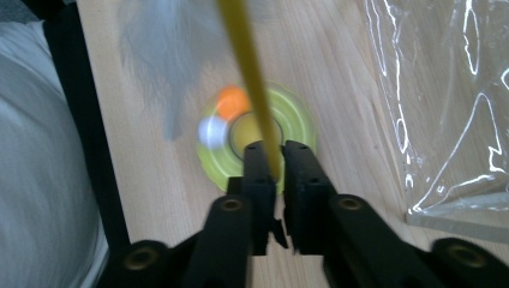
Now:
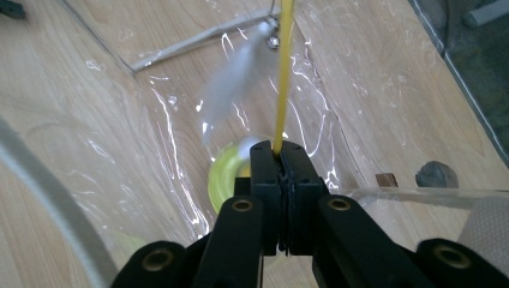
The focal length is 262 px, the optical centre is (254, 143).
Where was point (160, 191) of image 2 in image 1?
[369, 113]
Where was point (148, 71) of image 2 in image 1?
out of view
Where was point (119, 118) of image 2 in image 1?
[335, 23]
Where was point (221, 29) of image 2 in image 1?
out of view
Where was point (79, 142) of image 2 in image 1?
[289, 40]
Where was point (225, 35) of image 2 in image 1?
out of view
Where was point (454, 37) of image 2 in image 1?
out of view
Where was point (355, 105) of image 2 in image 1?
out of view
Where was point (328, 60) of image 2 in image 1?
out of view
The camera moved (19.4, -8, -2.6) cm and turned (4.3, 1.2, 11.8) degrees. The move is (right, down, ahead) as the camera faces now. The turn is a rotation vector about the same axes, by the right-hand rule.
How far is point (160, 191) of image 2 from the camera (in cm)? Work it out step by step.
In image 1: (369, 113)
Lens distortion: small
Without the rotation = (369, 113) rotated by (-4.3, -1.2, -11.8) degrees = (355, 111)
Disparity in x = 355 - 160 = 195 px
Pixels from centre = 355 - 254 = 101 px
Depth = (focal length · move right - pixels from centre · move ahead) / disparity = (262 · 19.4 - 101 · (-2.6)) / 195 = (5082.8 - (-262.6)) / 195 = 5345.4 / 195 = 27.4 cm
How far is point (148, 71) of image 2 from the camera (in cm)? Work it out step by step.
In image 1: out of view, so can't triangulate
Depth ≈ 28.8 cm
